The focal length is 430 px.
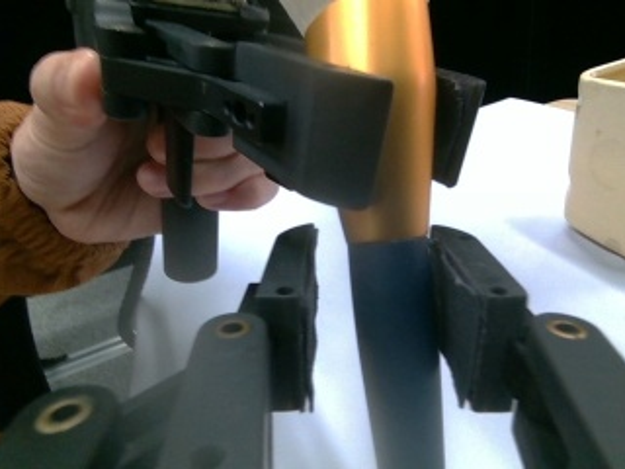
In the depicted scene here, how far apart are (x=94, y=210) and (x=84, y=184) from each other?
0.062 ft

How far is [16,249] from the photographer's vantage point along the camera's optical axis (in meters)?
0.211

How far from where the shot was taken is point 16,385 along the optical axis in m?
0.403

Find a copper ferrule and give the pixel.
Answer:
(381, 196)

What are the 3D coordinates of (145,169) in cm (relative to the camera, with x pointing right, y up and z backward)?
(-6.1, 2.4, -15.9)

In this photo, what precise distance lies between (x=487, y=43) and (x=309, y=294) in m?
1.104

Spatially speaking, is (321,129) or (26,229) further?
(26,229)

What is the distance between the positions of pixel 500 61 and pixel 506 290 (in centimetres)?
113.8

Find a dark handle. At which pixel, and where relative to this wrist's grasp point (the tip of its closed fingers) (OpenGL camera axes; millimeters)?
(395,391), offset (3, -28, 21)

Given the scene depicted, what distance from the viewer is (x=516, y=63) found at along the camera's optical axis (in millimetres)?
1039

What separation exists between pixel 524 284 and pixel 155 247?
1.019ft

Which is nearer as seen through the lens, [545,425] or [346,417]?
[545,425]

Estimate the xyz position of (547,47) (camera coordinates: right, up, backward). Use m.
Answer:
(0.603, 0.478, -1.047)

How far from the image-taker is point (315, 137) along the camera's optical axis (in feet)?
0.243

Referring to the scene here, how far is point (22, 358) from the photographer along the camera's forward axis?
0.405 metres

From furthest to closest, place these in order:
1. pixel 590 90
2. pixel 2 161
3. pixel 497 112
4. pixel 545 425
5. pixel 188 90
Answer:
pixel 497 112 > pixel 590 90 > pixel 2 161 > pixel 188 90 > pixel 545 425

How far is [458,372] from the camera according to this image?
0.081 metres

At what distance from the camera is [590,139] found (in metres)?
0.249

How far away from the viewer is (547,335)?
65 millimetres
